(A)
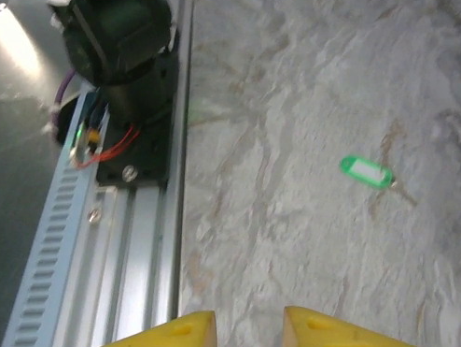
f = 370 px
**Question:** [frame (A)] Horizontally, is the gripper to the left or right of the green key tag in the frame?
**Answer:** left

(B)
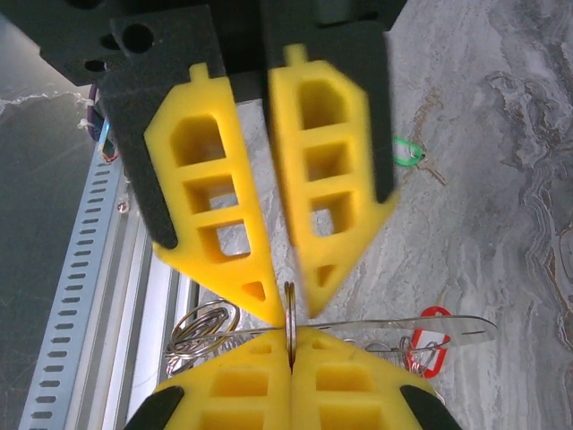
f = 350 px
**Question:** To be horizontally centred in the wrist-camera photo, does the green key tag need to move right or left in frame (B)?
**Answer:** left

